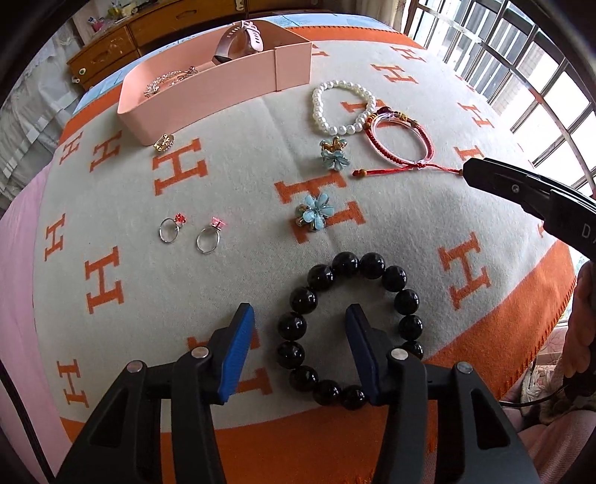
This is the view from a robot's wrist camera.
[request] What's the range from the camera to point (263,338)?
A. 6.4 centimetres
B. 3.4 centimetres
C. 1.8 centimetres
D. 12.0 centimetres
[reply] D. 12.0 centimetres
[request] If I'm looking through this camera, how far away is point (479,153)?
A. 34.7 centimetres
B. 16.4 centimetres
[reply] B. 16.4 centimetres
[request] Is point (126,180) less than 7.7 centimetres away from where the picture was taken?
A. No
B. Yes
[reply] A. No
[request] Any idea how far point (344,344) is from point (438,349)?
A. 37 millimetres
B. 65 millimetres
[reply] B. 65 millimetres
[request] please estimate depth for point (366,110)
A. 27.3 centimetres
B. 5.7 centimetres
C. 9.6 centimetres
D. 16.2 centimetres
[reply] D. 16.2 centimetres
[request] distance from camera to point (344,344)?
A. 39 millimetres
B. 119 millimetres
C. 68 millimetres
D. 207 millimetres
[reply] B. 119 millimetres
